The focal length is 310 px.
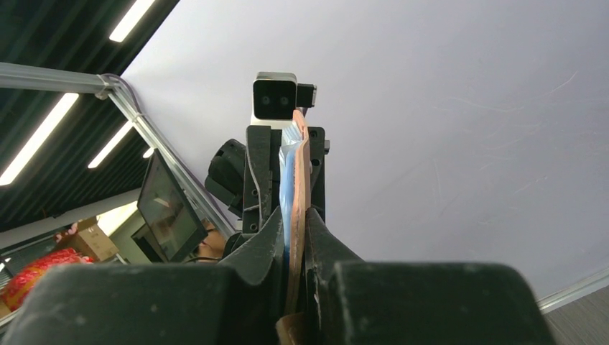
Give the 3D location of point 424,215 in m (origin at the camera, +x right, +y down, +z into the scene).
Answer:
(0.261, 0.082, 0.652)

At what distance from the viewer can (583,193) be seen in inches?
22.59

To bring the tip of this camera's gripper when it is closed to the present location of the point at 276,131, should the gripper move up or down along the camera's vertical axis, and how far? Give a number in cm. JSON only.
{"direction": "up", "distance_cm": 5.8}

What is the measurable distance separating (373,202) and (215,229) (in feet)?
1.23

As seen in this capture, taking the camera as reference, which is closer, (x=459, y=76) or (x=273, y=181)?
(x=273, y=181)

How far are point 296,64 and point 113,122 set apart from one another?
3.16m

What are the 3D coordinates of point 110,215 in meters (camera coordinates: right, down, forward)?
(-2.428, 0.497, 3.945)

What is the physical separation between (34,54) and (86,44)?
11.80 inches

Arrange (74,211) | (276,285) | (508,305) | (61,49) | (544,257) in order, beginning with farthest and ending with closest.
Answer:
(74,211) > (61,49) > (544,257) > (276,285) > (508,305)

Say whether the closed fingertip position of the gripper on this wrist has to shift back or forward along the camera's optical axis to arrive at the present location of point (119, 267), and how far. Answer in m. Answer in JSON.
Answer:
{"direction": "back", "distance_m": 0.115}

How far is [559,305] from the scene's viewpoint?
540 millimetres

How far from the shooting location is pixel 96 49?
2138mm

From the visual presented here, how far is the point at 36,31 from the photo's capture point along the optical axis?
5.760 feet

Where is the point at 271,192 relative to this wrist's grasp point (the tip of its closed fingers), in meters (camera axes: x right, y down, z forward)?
(-0.019, -0.006, 0.085)

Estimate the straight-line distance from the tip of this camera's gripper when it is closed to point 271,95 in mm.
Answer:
180

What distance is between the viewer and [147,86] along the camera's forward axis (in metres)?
0.73

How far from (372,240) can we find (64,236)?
4.04m

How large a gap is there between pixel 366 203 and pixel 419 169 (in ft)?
0.43

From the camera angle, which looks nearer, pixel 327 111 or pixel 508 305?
pixel 508 305

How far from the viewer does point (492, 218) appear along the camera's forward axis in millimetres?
622

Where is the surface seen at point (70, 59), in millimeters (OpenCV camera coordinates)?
(-1538, -783, 2054)

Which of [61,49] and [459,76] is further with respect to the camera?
[61,49]

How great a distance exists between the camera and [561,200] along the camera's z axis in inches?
23.02

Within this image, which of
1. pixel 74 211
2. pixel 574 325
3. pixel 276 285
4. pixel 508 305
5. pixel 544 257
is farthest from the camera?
pixel 74 211

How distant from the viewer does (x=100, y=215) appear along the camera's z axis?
392.8 centimetres

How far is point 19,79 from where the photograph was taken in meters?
0.54

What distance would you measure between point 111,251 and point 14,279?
0.93 metres
